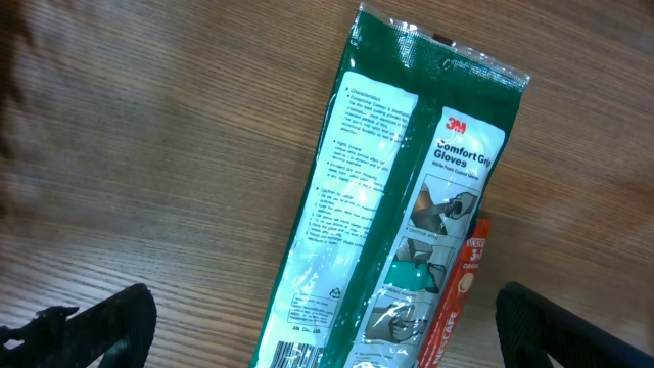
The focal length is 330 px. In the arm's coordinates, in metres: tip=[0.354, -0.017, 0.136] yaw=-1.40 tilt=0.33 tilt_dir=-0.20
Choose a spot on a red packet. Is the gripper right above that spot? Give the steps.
Red packet: at (464, 271)
Going straight down, the gripper lands at: (302, 203)
Gap right in the picture ≈ 0.124 m
Gap up in the picture ≈ -0.054 m
Picture right, in the arm's axes = (cos(yaw), sin(yaw)) = (cos(-1.40), sin(-1.40)) = (0.170, -0.985)
Picture up, in the arm's axes = (-sin(yaw), cos(yaw)) = (0.985, 0.170)
Move = gap right × picture right + gap up × picture up = 0.124 × (0.170, -0.985) + (-0.054) × (0.985, 0.170) = (-0.032, -0.131) m
Goal = tip + move = (0.354, -0.017) + (-0.032, -0.131) = (0.322, -0.148) m
Distance to move = √((-0.032)² + (-0.131)²) = 0.135 m
Lined up (within 0.02 m)? 0.135 ≥ 0.02, so no
